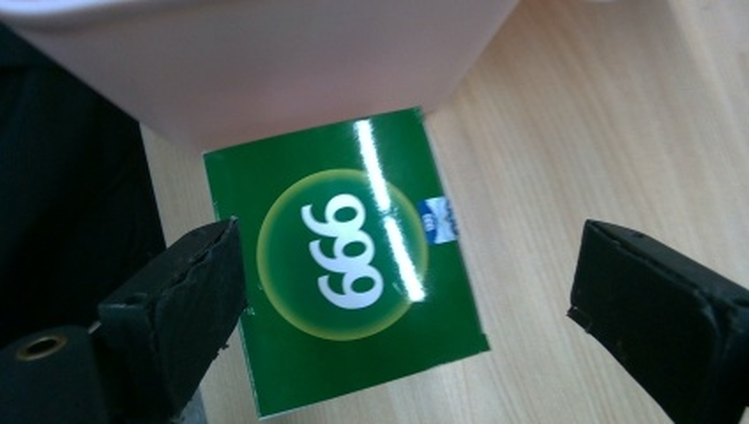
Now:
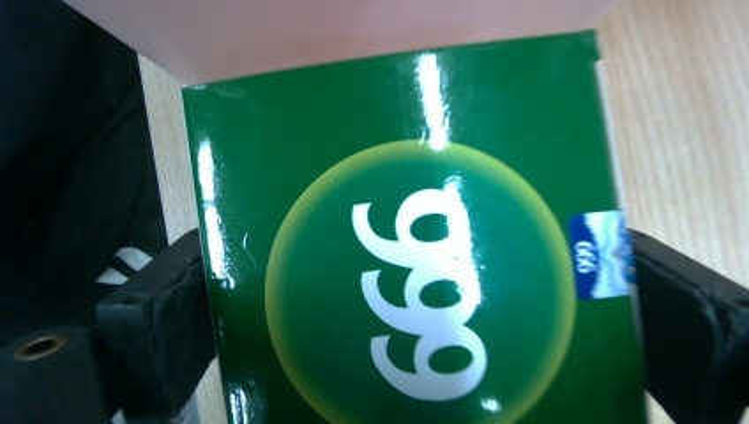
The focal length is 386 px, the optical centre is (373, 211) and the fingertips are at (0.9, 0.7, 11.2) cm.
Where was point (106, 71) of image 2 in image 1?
[108, 146]
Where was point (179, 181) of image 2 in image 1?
[177, 222]
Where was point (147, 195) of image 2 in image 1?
[135, 246]
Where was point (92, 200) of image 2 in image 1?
[90, 253]
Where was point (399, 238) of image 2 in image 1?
[328, 221]
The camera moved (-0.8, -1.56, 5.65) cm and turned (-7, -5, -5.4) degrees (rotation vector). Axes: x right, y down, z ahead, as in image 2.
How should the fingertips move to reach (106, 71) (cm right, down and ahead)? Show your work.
In image 1: (108, 146)
Lens distortion: small
Corrected for the turn = (108, 146) rotated by (7, 5, 5.4) degrees = (157, 78)
Disparity in x = 157 − 106 = 51 px
Pixels from centre = 157 − 373 = -216 px
Depth = (focal length × move right − pixels from centre × move ahead) ÷ disparity = (386 × (-0.8) − (-216) × 5.65) ÷ 51 = (-308.8 − (-1220.4)) ÷ 51 = 911.6 ÷ 51 = 17.9 cm
Right of the camera ≈ -12.5 cm
Down from the camera ≈ -6.6 cm
Offset = (right, down, depth) − fingertips = (-12.5, -6.6, 17.9) − (0.9, 0.7, 11.2) = (-13.4, -7.3, 6.7) cm
Between the fingers? no
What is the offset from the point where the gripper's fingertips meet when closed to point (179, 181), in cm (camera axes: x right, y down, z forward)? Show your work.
In image 1: (177, 222)
Lens distortion: small
Corrected for the turn = (177, 222) rotated by (7, 5, 5.4) degrees = (219, 159)
Disparity in x = 219 − 179 = 40 px
Pixels from centre = 219 − 373 = -154 px
Depth = (focal length × move right − pixels from centre × move ahead) ÷ disparity = (386 × (-0.8) − (-154) × 5.65) ÷ 40 = (-308.8 − (-870.1)) ÷ 40 = 561.3 ÷ 40 = 14.0 cm
Right of the camera = (x − centre x) × depth ÷ focal length = (179 − 373) × 14.0 ÷ 386 = -7.0 cm
Down from the camera = (y − centre y) × depth ÷ focal length = (181 − 211) × 14.0 ÷ 386 = -1.1 cm
Offset = (right, down, depth) − fingertips = (-7.0, -1.1, 14.0) − (0.9, 0.7, 11.2) = (-7.9, -1.8, 2.8) cm
Between the fingers? no
